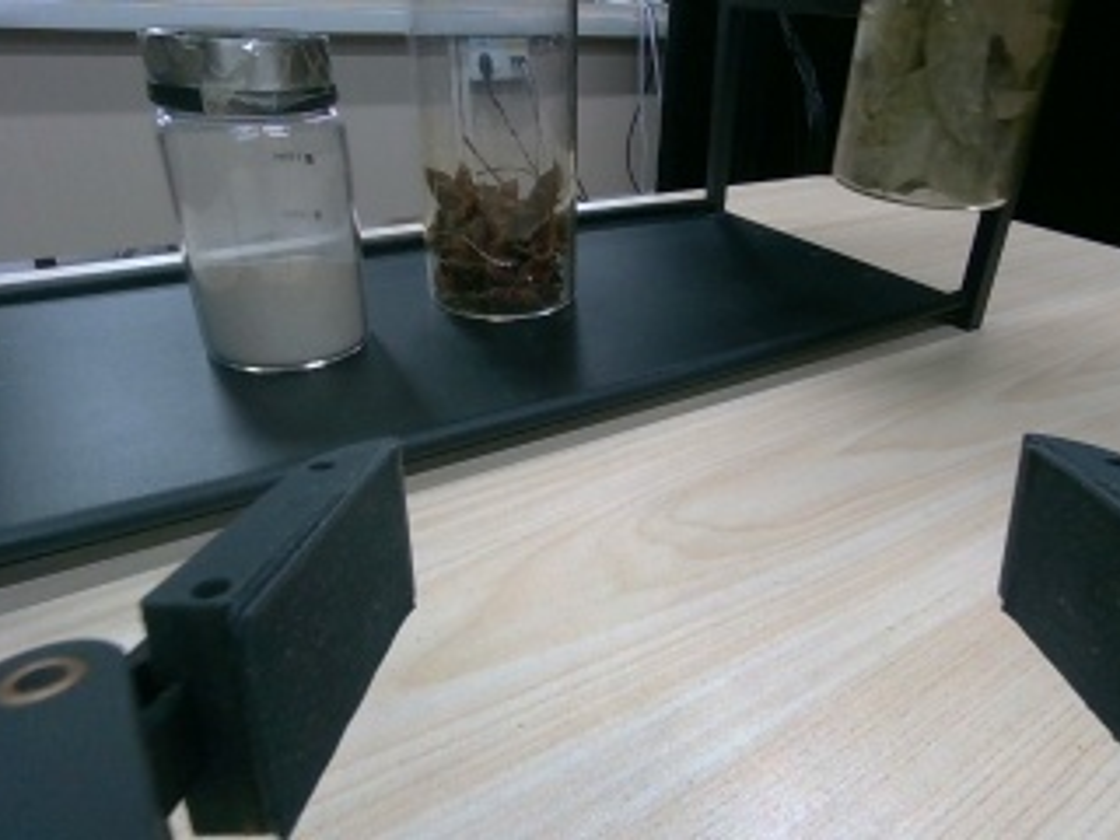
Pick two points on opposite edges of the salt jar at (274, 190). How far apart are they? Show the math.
Real size ≈ 5.3 cm
Edge pixels: (180, 210), (348, 175)
Size in the image = √((348 − 180)² + (210 − 175)²) = 172 px
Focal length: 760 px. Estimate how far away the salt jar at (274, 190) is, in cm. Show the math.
Distance from the camera = focal length × real size ÷ size in the image = 760 × 5.3 ÷ 172 = 23.4 cm
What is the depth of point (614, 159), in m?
1.80
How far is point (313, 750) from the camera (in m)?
0.07
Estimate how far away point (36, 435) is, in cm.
22.4
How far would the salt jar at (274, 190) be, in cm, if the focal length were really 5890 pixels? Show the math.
Distance from the camera = focal length × real size ÷ size in the image = 5890 × 5.3 ÷ 172 = 181.5 cm
